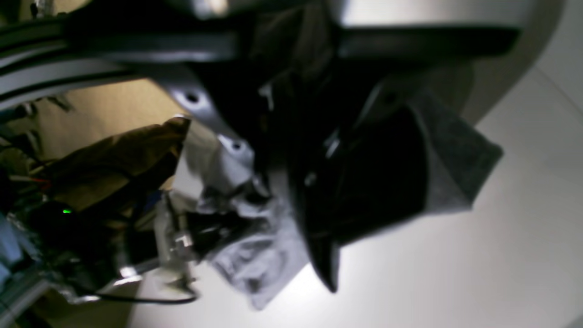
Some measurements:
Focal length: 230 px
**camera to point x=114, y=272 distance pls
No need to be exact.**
32 cm

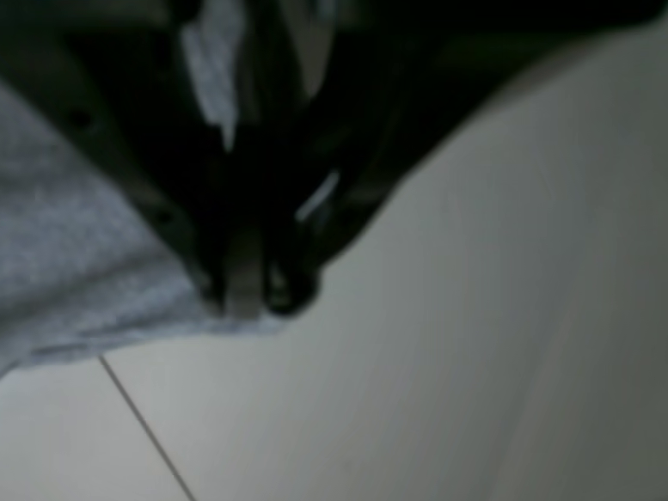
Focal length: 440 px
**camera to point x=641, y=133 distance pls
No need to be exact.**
20 cm

